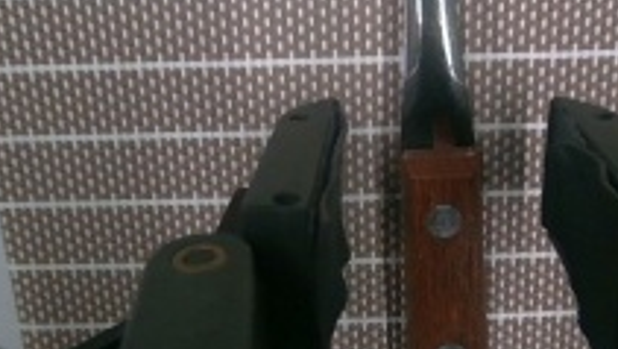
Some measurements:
Query: Point to the wooden handle.
Result: x=443, y=256
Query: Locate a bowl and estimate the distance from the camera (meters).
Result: I don't see a bowl.
